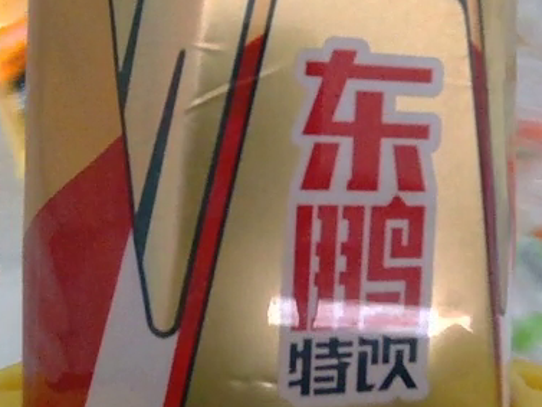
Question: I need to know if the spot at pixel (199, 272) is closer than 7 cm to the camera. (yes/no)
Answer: Yes

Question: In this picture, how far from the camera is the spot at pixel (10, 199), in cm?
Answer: Roughly 25.1 cm

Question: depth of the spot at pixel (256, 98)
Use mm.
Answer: Roughly 49 mm

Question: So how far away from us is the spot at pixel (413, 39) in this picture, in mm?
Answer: Roughly 50 mm

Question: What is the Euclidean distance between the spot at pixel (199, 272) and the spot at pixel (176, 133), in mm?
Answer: Roughly 12 mm

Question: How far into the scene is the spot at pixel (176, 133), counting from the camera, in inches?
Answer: Roughly 1.9 in

